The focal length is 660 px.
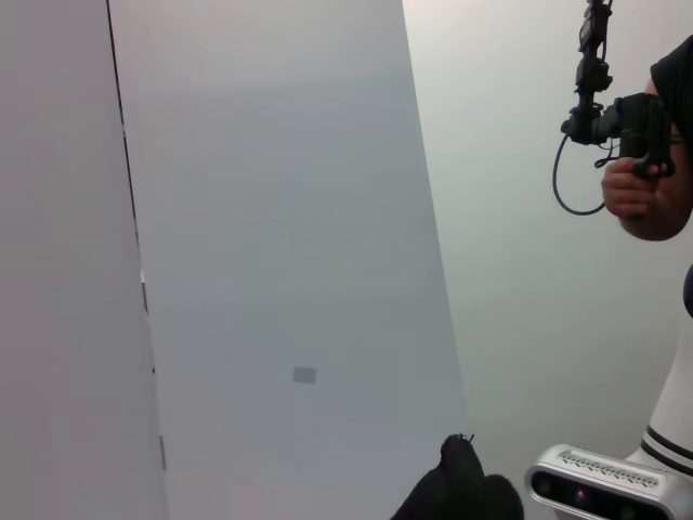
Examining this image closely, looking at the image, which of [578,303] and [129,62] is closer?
[129,62]

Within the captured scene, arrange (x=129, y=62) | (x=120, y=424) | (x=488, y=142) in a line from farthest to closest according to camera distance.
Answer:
(x=488, y=142)
(x=129, y=62)
(x=120, y=424)

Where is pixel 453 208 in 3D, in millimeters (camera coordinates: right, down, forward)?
(418, -202, 2421)

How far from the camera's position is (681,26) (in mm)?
2129

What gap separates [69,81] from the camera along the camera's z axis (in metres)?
0.787

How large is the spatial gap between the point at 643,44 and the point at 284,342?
1843 mm

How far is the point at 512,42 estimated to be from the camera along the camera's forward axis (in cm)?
230.1

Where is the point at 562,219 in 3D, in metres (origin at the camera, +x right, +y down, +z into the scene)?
(0.801, -0.158, 2.381)

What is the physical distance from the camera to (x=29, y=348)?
0.644m

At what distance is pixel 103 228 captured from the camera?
810mm

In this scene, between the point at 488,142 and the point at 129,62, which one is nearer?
the point at 129,62

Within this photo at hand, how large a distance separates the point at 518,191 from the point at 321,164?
5.449ft

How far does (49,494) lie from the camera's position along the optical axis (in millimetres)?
641

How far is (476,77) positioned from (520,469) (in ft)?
4.724

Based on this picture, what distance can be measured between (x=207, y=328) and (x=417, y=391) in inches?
11.20

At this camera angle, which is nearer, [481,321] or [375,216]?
[375,216]

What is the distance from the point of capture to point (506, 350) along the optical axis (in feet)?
7.980

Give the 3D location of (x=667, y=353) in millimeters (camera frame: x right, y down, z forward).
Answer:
(1168, 322, 2372)

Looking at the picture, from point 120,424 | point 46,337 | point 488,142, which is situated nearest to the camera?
point 46,337

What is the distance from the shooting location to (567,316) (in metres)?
2.397

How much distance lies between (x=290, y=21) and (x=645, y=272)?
1.901 metres

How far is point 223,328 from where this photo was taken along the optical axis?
866mm

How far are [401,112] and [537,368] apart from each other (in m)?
1.780
